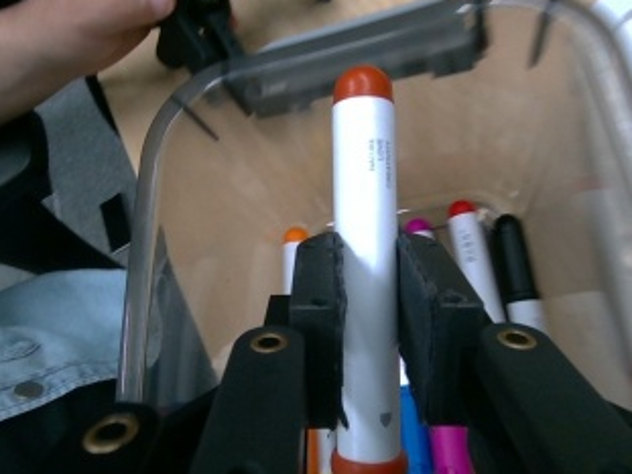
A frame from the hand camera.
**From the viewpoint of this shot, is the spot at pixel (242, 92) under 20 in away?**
Yes

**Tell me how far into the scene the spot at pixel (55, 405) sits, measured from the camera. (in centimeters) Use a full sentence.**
The spot at pixel (55, 405) has a depth from the camera of 27.5 cm.

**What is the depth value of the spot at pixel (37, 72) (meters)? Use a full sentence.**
From where the picture was taken, the spot at pixel (37, 72) is about 0.300 m away.

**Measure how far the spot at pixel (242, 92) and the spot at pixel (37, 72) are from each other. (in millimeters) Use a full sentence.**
The real-world distance between the spot at pixel (242, 92) and the spot at pixel (37, 72) is approximately 209 mm.

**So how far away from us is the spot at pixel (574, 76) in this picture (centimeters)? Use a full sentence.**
The z-distance from the camera to the spot at pixel (574, 76) is 13.8 cm.

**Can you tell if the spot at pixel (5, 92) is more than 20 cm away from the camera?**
Yes

